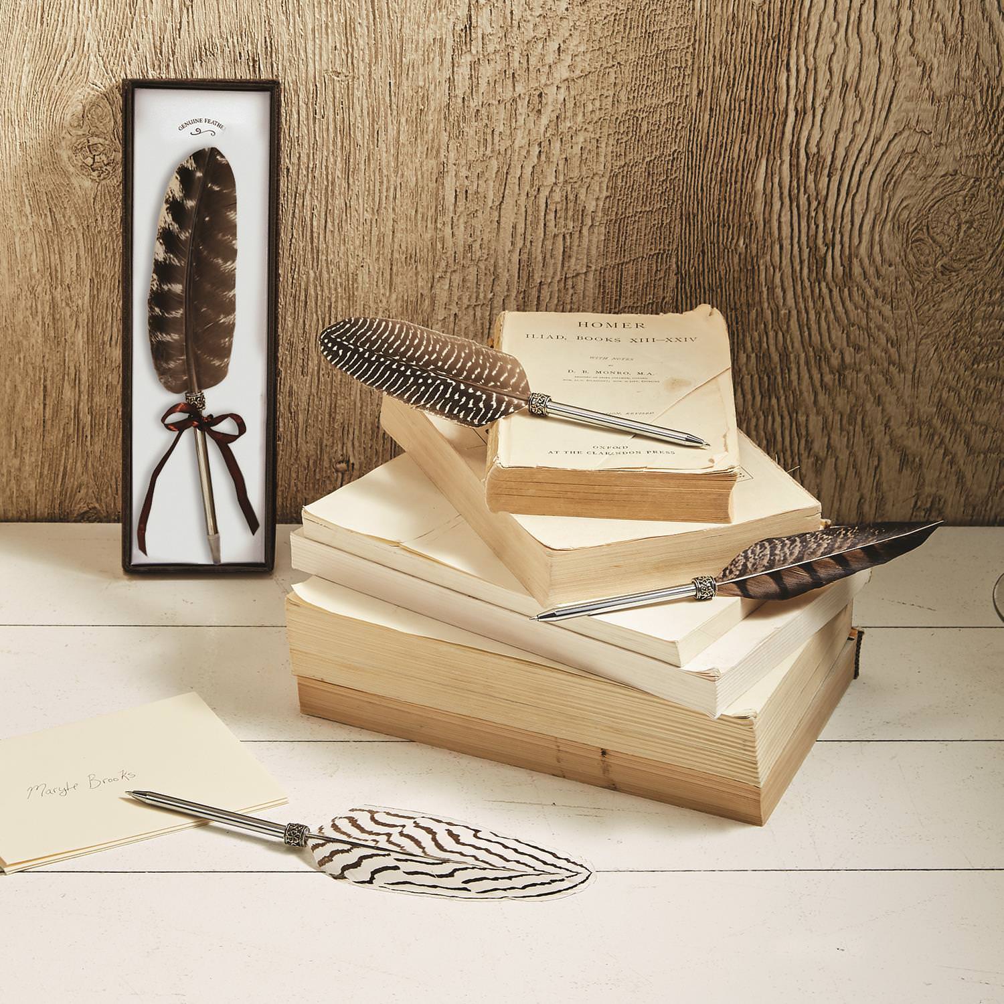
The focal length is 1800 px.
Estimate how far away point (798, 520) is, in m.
0.841
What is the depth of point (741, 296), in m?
1.043
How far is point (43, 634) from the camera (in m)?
0.928
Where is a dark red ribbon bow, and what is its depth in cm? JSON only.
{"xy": [224, 452], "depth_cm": 99.2}
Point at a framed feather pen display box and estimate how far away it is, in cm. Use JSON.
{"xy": [199, 325], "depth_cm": 97.4}
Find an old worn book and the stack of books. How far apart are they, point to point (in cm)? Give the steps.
Old worn book: at (559, 703), depth ≈ 79.8 cm
Stack of books: at (576, 677), depth ≈ 79.0 cm
Offset across the image ≈ 1.4 cm
Depth offset = 79.8 - 79.0 = 0.8 cm
Straight-line distance = √(offset across the image² + depth offset²) = √(1.4² + 0.8²) = 1.6 cm
